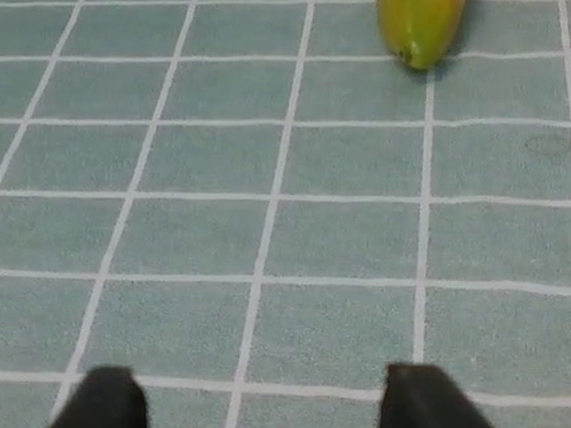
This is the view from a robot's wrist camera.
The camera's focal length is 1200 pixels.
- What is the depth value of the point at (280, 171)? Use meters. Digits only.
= 0.384
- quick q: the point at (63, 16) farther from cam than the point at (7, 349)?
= yes
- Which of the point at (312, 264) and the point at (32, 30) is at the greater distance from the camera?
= point at (32, 30)
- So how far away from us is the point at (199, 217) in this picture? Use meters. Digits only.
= 0.370
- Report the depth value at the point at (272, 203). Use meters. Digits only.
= 0.372
